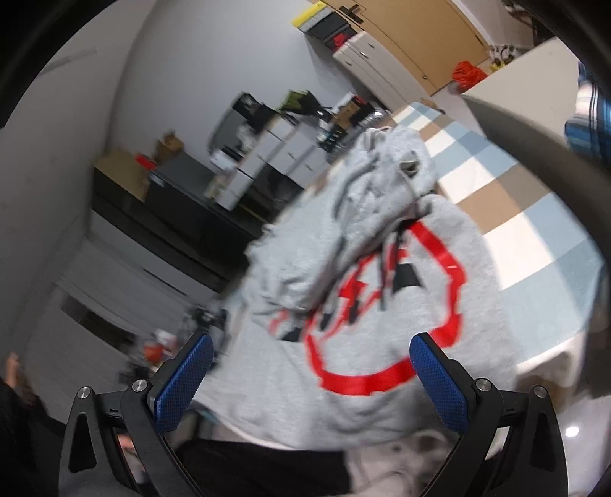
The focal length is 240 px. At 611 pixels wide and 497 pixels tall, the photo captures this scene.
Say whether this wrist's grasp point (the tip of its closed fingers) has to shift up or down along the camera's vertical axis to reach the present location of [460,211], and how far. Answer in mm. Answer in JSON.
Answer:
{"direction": "up", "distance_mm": 87}

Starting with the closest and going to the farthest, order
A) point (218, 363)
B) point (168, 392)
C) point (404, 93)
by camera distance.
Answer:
point (168, 392)
point (218, 363)
point (404, 93)

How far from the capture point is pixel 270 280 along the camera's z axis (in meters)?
0.382

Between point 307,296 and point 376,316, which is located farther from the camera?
point 307,296

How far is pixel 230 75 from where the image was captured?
4.490 feet

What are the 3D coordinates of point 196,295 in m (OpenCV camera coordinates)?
(-1.535, 0.410, 2.822)

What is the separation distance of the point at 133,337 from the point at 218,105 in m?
2.858

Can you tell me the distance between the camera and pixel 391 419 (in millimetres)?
163

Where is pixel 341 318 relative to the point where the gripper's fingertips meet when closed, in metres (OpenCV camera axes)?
(0.032, 0.025, 0.134)

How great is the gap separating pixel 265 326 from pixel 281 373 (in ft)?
0.416

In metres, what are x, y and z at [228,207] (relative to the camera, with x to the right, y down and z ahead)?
(-0.689, -0.469, 1.810)

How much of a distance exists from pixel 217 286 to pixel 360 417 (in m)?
2.812

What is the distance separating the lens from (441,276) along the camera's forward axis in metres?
0.185

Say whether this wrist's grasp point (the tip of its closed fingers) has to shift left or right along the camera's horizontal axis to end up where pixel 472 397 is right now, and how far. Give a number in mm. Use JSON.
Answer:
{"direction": "right", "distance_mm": 53}

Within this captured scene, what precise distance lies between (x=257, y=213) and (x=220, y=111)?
3.312 ft

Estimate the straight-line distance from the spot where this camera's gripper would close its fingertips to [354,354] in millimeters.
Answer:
100

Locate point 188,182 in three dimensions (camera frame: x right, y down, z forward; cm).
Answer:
(-109.5, -72.1, 177.7)

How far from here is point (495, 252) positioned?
0.162 m

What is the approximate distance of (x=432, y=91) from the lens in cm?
130.1

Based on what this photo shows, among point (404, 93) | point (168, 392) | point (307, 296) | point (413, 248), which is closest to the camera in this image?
point (168, 392)

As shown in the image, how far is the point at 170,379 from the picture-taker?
0.223 ft

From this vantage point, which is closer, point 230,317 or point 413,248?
point 413,248

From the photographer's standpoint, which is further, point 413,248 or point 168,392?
point 413,248

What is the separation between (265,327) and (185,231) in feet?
6.790

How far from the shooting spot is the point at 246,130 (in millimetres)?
1483

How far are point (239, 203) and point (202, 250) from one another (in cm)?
75.3

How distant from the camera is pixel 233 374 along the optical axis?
426 millimetres
